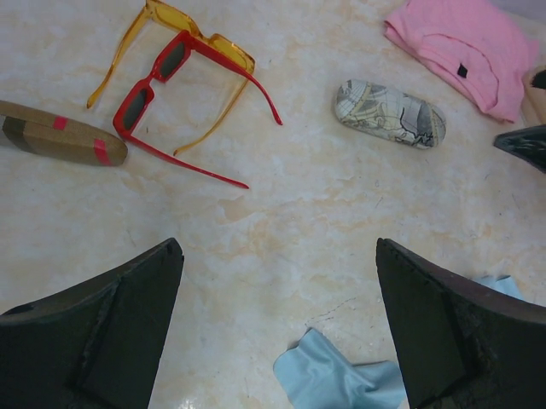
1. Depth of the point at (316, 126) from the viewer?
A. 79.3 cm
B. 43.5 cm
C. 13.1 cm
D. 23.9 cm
B.
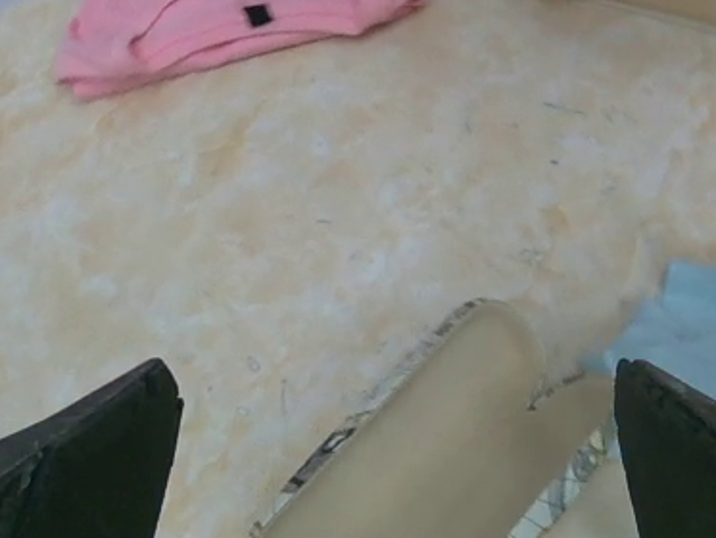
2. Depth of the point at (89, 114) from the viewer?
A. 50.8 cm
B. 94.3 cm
A.
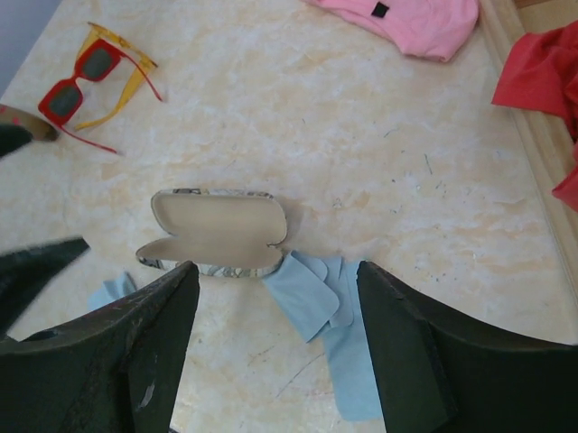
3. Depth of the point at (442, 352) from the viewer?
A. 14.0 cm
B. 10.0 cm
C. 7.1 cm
C.
